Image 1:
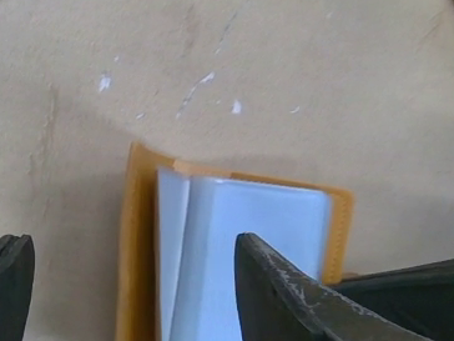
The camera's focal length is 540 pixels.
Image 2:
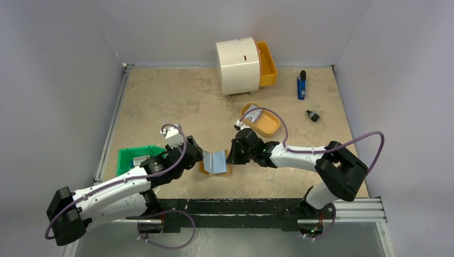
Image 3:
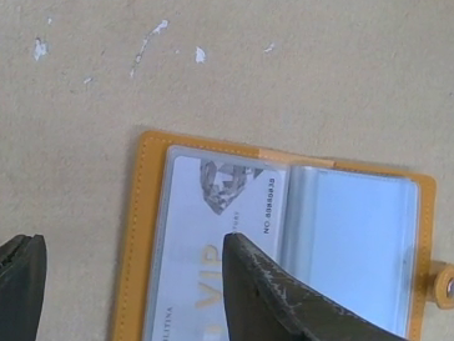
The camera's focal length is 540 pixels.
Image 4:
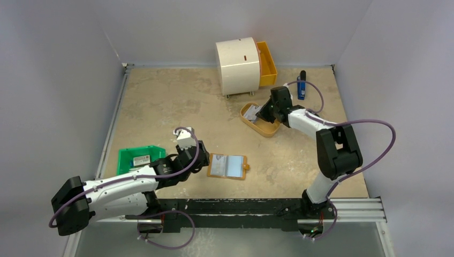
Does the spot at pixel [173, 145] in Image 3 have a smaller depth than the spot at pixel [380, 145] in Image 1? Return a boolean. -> true
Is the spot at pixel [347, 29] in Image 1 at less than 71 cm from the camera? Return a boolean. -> true
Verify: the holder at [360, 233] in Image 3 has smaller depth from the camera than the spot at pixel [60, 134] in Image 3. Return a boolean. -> false
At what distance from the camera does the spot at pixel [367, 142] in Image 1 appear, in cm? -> approximately 32.2 cm
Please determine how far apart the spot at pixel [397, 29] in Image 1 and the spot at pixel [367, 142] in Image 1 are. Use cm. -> approximately 7.3 cm
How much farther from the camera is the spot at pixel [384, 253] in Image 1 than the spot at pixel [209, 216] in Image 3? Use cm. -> 9.8 cm
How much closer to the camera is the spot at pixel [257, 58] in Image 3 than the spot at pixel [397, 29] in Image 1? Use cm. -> 8.0 cm
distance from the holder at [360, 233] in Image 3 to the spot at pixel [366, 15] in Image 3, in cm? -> approximately 11.1 cm
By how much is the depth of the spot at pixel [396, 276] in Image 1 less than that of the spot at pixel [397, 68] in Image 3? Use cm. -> 5.2 cm
